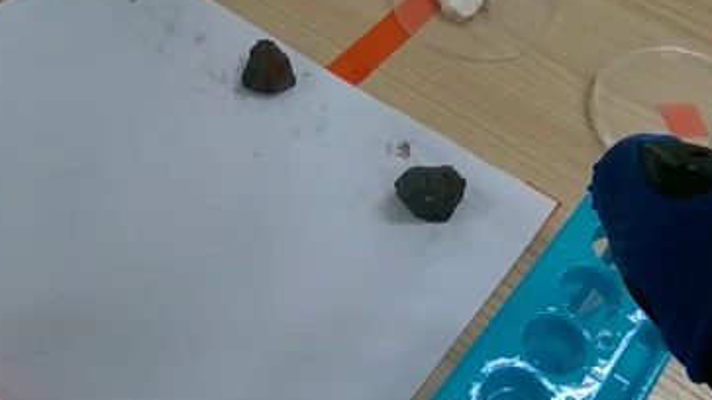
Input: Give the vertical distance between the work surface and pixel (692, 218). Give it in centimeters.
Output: 21.0 centimeters
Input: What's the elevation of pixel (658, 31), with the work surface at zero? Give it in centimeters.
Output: 0.0 centimeters
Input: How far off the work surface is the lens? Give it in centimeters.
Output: 28.4 centimeters
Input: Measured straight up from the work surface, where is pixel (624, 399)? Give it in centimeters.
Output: 2.8 centimeters
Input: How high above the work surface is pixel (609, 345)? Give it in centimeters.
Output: 3.9 centimeters
